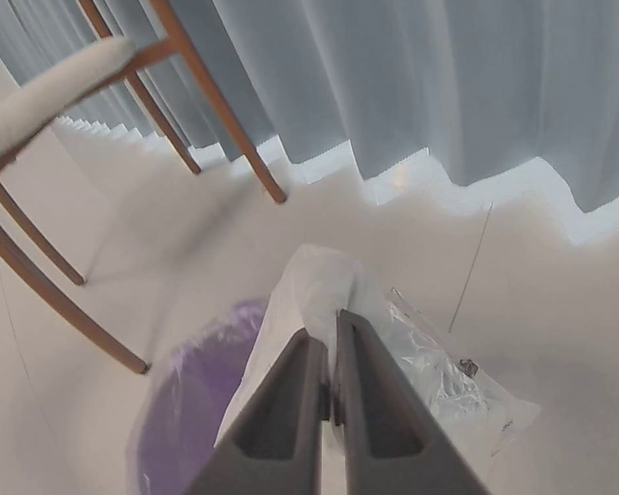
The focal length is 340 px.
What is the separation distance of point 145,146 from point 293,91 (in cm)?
82.0

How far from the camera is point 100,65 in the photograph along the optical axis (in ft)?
1.201

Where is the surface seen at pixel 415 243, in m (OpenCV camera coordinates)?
(0.170, -0.003, 0.539)

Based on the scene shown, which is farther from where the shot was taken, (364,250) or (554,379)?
(364,250)

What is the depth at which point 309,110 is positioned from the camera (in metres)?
0.639

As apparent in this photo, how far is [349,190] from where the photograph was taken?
66.6cm

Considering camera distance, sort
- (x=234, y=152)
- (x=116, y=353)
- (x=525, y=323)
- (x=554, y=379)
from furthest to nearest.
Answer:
(x=234, y=152) > (x=116, y=353) > (x=525, y=323) > (x=554, y=379)

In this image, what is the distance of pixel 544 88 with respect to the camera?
0.371 m

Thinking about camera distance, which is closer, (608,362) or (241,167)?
(608,362)

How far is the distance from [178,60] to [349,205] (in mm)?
477

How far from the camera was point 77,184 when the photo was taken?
121.3 centimetres

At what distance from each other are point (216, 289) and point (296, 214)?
0.210 metres

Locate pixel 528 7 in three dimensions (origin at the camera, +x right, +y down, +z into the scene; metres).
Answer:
(0.267, -0.274, 0.287)

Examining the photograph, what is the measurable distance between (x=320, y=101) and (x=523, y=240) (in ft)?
1.476

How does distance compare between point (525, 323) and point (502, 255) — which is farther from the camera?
point (502, 255)

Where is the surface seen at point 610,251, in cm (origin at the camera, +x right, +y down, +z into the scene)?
(42.9, 3.3, 38.9)

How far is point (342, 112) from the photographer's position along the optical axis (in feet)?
1.651

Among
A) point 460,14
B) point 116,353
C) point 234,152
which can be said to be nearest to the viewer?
point 460,14

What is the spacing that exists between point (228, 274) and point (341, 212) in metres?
0.244

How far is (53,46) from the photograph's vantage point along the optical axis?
939mm

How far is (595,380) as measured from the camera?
322mm

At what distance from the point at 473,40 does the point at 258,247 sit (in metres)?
0.511

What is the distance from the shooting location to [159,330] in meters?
0.624
